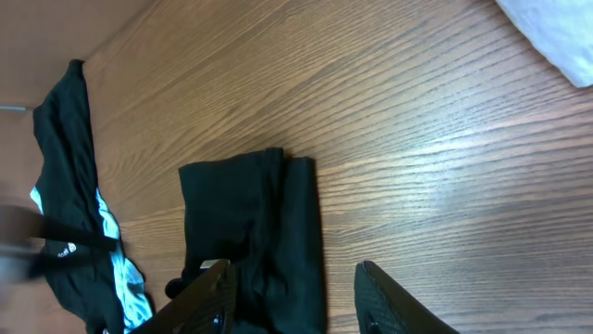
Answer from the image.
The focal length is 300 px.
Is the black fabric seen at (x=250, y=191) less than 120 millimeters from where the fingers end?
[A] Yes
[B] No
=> [B]
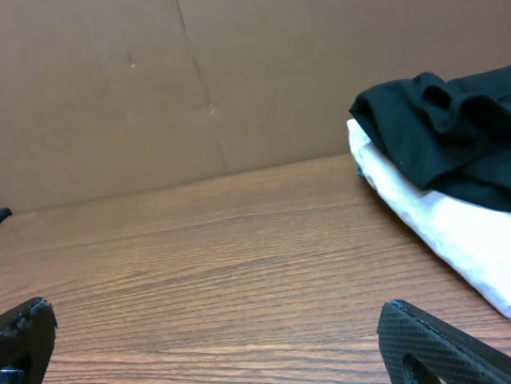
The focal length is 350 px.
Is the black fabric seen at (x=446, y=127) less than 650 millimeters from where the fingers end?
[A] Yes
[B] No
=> [A]
